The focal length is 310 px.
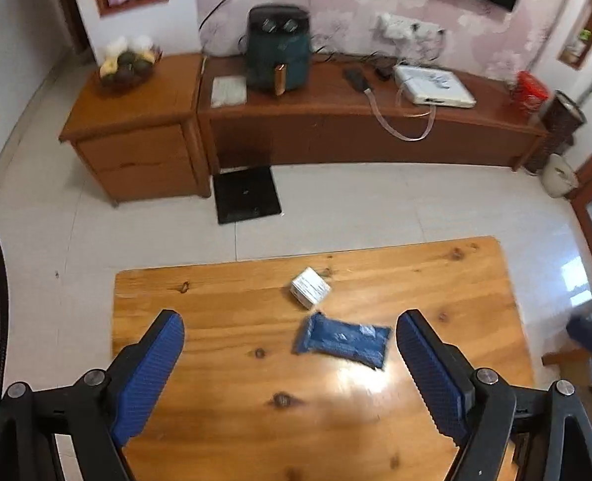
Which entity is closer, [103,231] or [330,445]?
[330,445]

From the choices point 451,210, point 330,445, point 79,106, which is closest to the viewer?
point 330,445

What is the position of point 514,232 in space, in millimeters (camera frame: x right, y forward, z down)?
(1065, 1210, -30)

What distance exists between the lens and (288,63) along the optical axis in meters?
0.892

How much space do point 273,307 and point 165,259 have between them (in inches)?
31.34

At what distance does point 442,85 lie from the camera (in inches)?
41.16

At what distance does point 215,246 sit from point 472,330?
903 mm

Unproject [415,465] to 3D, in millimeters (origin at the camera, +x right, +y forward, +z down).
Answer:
(164, 305, 304)

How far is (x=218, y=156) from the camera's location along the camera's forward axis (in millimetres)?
1160

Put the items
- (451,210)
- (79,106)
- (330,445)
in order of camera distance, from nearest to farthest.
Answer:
(330,445), (79,106), (451,210)

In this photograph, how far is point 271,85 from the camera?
95.6cm

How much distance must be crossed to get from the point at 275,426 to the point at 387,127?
1.063 metres

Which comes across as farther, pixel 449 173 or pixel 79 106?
pixel 449 173

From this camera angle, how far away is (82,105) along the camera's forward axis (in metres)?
0.813

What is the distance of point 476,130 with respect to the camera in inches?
43.55

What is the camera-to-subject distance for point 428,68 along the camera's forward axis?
1165 mm

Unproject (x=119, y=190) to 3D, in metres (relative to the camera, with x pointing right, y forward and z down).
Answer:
(-0.710, 1.073, -0.201)

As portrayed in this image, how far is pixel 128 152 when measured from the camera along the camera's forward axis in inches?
35.57

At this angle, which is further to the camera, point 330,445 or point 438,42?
point 438,42

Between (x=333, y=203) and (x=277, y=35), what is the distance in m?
0.666

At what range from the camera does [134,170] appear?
0.990 meters

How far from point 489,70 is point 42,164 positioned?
2.467 metres

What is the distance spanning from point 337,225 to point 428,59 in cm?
90.6
